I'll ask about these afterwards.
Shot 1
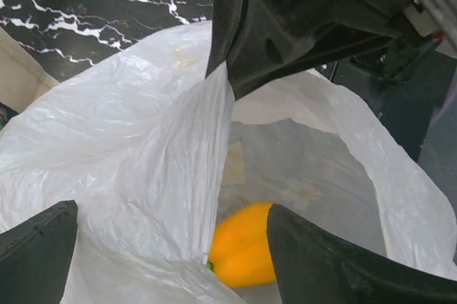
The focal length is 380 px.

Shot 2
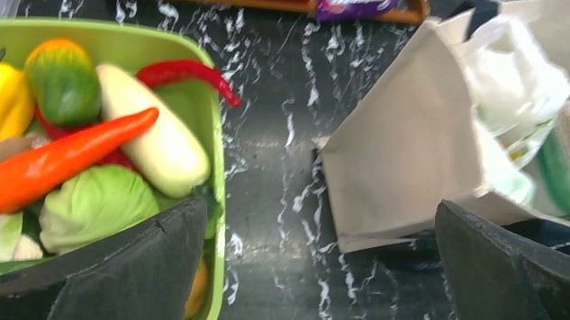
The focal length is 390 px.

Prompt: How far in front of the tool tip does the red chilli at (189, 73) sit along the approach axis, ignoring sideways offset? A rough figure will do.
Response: Approximately 263 millimeters.

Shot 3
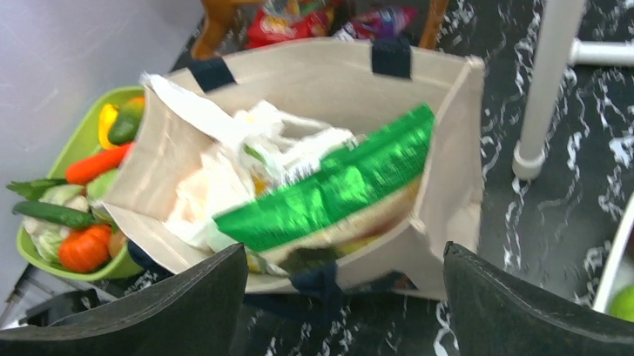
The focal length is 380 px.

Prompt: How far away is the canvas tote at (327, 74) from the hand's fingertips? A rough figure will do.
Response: Approximately 254 millimeters.

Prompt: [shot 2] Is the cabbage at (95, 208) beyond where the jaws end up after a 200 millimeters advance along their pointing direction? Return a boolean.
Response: False

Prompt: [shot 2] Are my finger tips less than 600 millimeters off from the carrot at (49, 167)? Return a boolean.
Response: True

